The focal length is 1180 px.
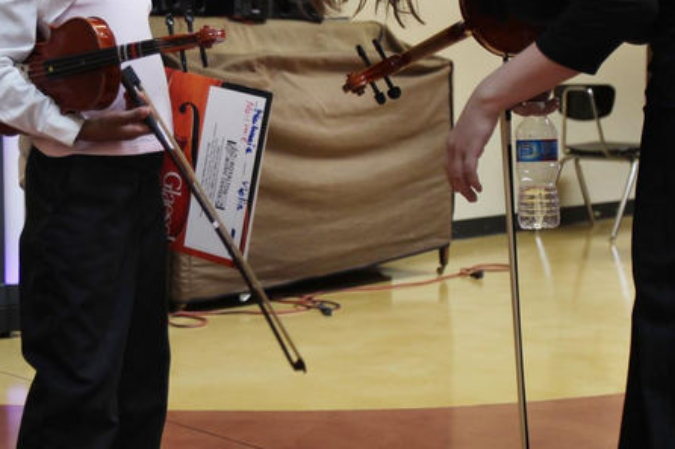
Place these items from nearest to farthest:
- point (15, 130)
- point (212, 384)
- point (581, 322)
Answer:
1. point (15, 130)
2. point (212, 384)
3. point (581, 322)

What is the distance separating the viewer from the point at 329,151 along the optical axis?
4714 mm

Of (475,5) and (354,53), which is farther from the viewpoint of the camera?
(354,53)

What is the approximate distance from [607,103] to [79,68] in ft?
16.6

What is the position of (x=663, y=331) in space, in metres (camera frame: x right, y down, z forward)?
(0.44, 0.15, 1.71)

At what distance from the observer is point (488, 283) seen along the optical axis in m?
5.07

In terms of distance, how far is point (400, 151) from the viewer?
506 cm

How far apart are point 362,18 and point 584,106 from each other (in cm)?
140

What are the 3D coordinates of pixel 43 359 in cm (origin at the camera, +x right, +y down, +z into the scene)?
(-44, 20, 174)

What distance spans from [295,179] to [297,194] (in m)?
0.06

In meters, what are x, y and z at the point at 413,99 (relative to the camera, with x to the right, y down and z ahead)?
(0.32, -0.54, 5.14)

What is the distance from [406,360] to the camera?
362 cm

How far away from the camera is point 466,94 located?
629 centimetres

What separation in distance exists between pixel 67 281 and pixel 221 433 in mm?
1170

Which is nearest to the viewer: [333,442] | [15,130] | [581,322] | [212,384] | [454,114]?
[15,130]

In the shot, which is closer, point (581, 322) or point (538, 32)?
point (538, 32)

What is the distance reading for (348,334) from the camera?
13.1 ft

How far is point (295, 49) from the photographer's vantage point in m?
4.66

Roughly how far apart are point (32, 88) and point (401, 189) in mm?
3437

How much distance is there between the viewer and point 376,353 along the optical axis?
146 inches

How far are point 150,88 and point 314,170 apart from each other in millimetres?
2766

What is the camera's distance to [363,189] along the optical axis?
15.9ft
